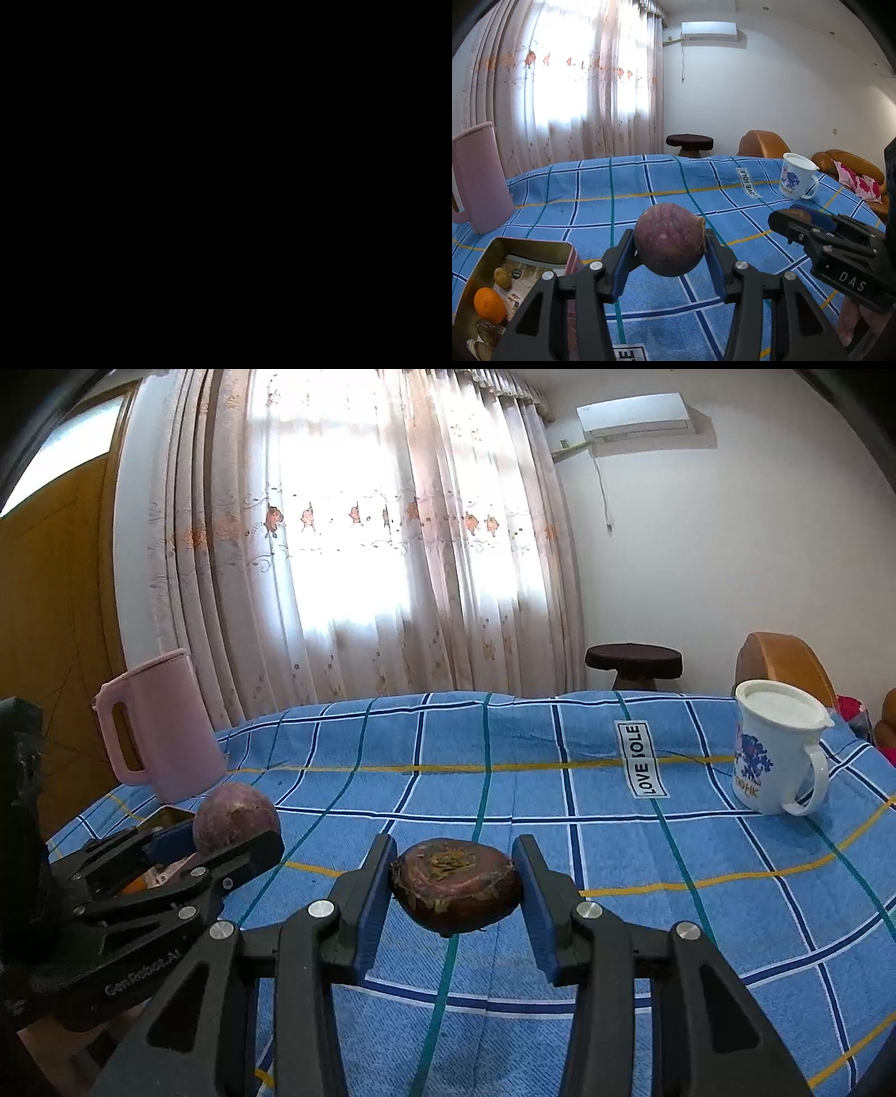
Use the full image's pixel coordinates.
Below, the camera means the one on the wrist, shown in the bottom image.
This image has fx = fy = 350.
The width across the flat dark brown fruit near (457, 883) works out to 3.7 cm.
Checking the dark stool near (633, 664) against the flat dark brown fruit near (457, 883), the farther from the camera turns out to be the dark stool.
